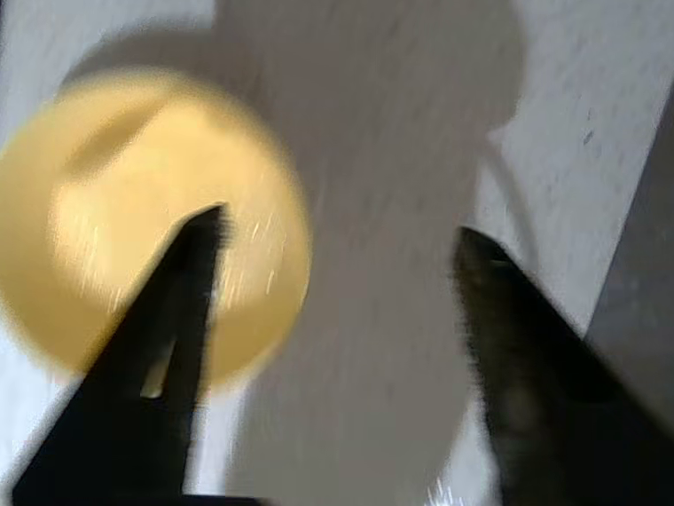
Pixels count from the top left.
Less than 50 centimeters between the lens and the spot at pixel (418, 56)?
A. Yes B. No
A

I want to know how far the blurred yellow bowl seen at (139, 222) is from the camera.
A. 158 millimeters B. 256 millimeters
B

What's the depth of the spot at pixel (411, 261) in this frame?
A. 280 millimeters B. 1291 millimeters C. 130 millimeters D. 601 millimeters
A

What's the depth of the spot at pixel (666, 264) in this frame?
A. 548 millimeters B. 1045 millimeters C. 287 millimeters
A

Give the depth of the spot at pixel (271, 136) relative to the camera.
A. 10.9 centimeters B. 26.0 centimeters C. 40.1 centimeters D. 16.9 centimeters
B

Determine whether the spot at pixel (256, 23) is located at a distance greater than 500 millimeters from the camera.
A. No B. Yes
A

